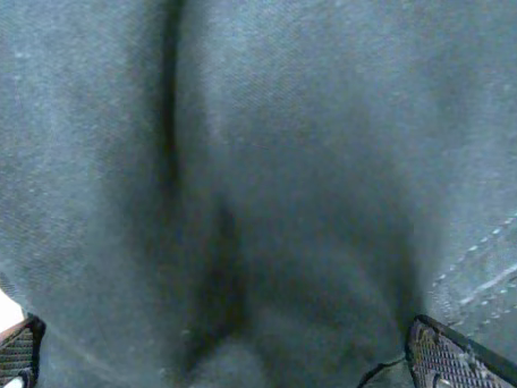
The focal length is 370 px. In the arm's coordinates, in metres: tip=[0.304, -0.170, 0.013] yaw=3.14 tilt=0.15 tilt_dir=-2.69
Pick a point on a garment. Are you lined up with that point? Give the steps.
Garment: at (248, 177)
Going straight down, the gripper lands at: (226, 319)
Gap right in the image: about 0.006 m
Gap up in the image: about 0.040 m
Image right, in the arm's axes = (cos(yaw), sin(yaw)) = (cos(3.14), sin(3.14)) = (-1.000, 0.002)
Image up, in the arm's axes = (-sin(yaw), cos(yaw)) = (-0.002, -1.000)
Move = gap right * image right + gap up * image up = 0.006 * (-1.000, 0.002) + 0.040 * (-0.002, -1.000) = (-0.006, -0.040) m
New position = tip + move = (0.304, -0.170) + (-0.006, -0.040) = (0.298, -0.210) m
Length of the move = sqrt((-0.006)^2 + (-0.040)^2) = 0.040 m
Lined up (within 0.02 m)? 0.040 >= 0.02, so no
